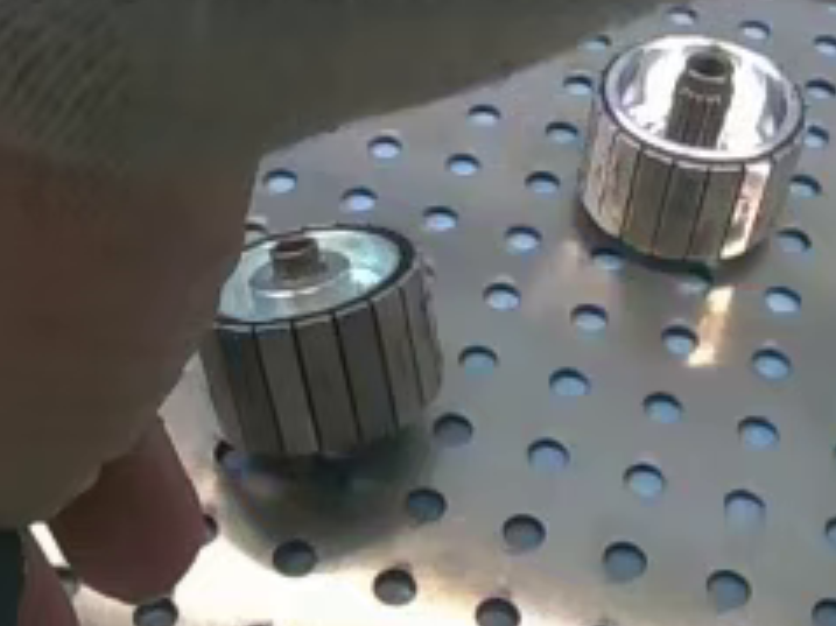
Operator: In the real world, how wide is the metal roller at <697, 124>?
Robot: 0.035 m.
